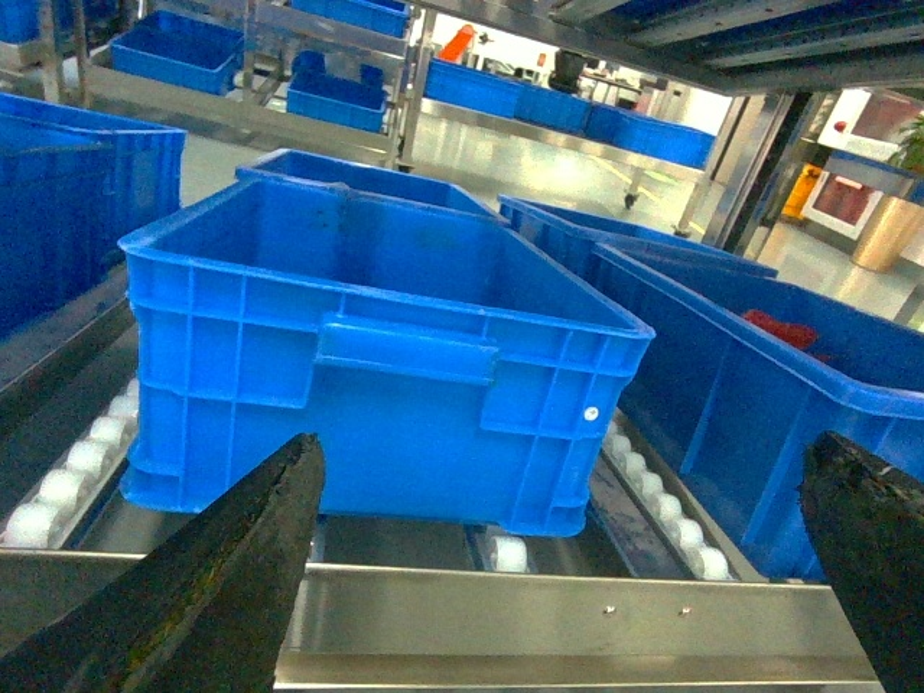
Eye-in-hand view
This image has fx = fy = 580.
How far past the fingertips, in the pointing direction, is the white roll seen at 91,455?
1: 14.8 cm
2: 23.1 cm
2

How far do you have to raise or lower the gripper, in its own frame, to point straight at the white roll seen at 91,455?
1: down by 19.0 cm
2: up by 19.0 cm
1

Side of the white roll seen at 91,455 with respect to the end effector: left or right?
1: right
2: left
2

